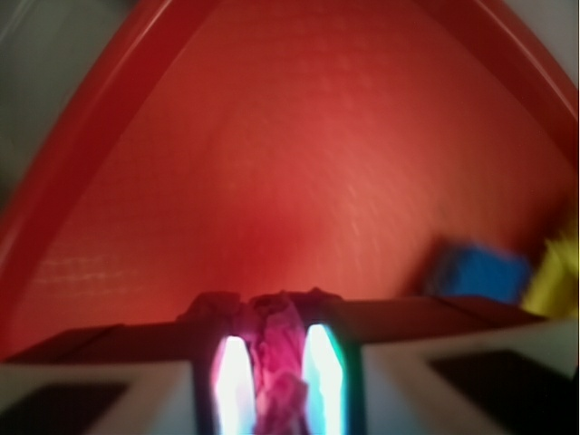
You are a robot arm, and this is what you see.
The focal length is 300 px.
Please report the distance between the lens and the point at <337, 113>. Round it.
That's 12 cm.
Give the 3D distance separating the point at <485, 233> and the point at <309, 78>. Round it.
It's about 10 cm.
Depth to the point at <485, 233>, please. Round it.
It's 13 cm away.
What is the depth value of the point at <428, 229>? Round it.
Around 13 cm.
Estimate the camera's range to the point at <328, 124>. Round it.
I'd estimate 12 cm.
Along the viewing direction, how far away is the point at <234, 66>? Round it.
It's roughly 12 cm from the lens.
